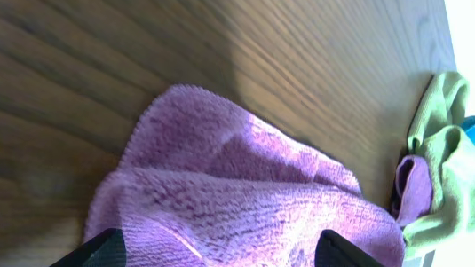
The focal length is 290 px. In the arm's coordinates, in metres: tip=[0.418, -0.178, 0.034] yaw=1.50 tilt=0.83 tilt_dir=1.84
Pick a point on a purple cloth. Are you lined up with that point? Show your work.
Purple cloth: at (414, 185)
Where the gripper would land if lowered straight down: (177, 222)
Error right in the image ≈ 0.401 m
Error up in the image ≈ -0.087 m (as if seen from straight overhead; perspective puts the point's pixel above the landing spot)
Image right, in the arm's axes = (cos(yaw), sin(yaw)) = (cos(1.50), sin(1.50)) = (0.071, 0.997)
Image up, in the arm's axes = (-sin(yaw), cos(yaw)) = (-0.997, 0.071)
Move = error right × image right + error up × image up = 0.401 × (0.071, 0.997) + (-0.087) × (-0.997, 0.071) = (0.115, 0.394) m
New position = tip + move = (0.418, -0.178) + (0.115, 0.394) = (0.533, 0.216) m
Distance to move = √(0.115² + 0.394²) = 0.410 m
Lined up (within 0.02 m)? 0.410 ≥ 0.02, so no
